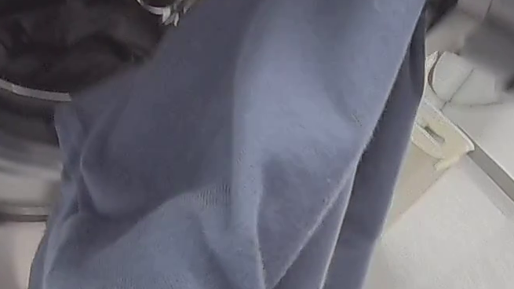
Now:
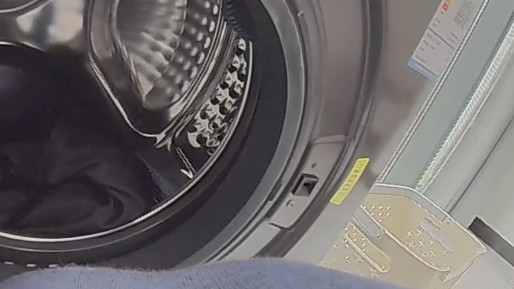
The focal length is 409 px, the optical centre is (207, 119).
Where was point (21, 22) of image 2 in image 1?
out of view
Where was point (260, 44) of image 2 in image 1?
out of view
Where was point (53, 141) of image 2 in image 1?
[71, 2]
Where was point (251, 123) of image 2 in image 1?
out of view
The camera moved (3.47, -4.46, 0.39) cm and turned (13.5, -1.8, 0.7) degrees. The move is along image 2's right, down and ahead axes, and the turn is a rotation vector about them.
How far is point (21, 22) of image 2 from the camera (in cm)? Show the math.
In image 1: out of view, so can't triangulate
Depth ~ 45.6 cm
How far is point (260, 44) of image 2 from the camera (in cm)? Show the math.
In image 1: out of view, so can't triangulate
Depth ~ 29.3 cm
